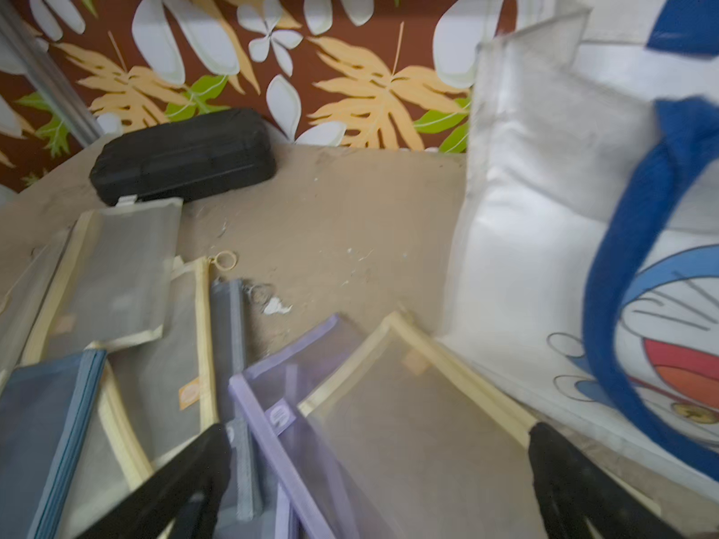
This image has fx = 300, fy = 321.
How far back from the lens is the point at (251, 236)?
Answer:
43 cm
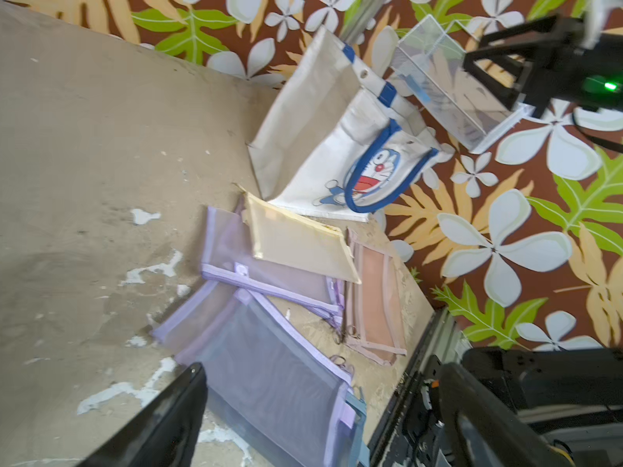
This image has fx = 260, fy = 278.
How far back from the lens is the point at (209, 196)?
Answer:
40 cm
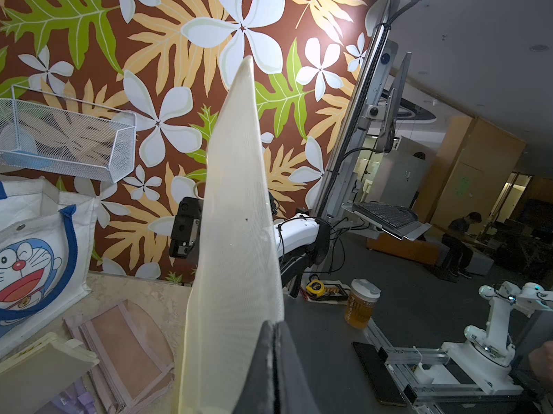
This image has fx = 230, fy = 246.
How far back from the lens is the point at (290, 303)?
Answer:
79 cm
